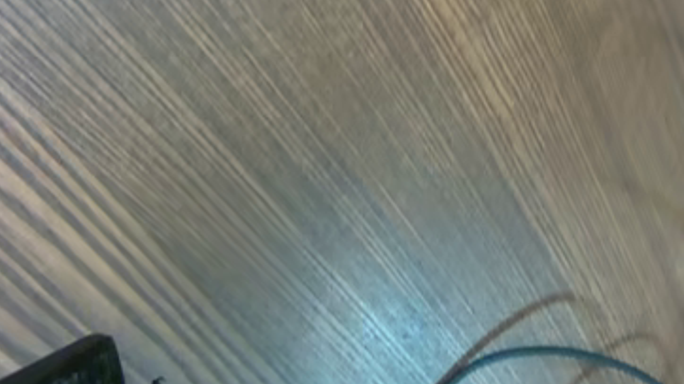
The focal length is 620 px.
Of the spot at x=316, y=103 and the spot at x=630, y=343, the camera is farther from the spot at x=630, y=343.
As the crow flies, the spot at x=205, y=29 to the spot at x=373, y=284 is twelve centimetres.
From the lens, the spot at x=418, y=330 is about twenty-six centimetres away.
The 3D distance between the spot at x=630, y=343 and the spot at x=316, y=103 comes to twenty-three centimetres.
From the look of it, the spot at x=205, y=29 is twenty centimetres from the camera.
